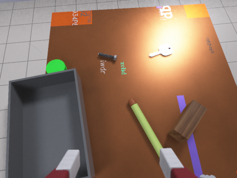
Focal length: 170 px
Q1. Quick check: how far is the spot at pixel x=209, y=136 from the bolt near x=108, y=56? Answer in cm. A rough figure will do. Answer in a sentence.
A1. The segment joining the spot at pixel x=209, y=136 and the bolt near x=108, y=56 has a length of 21 cm.

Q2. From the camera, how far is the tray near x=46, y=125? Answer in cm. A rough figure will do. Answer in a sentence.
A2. The range from the camera to the tray near x=46, y=125 is 27 cm.

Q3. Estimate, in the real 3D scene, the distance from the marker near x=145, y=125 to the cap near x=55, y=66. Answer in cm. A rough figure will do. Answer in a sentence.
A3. A string stretched from the marker near x=145, y=125 to the cap near x=55, y=66 would measure 18 cm.

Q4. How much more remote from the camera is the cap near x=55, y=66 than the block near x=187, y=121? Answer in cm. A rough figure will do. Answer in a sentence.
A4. The camera's distance to the cap near x=55, y=66 is greater than its distance to the block near x=187, y=121 by 6 cm.

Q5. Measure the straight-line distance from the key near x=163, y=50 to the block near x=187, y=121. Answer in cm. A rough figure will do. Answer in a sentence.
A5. Taking depth into account, the key near x=163, y=50 and the block near x=187, y=121 are 15 cm apart.

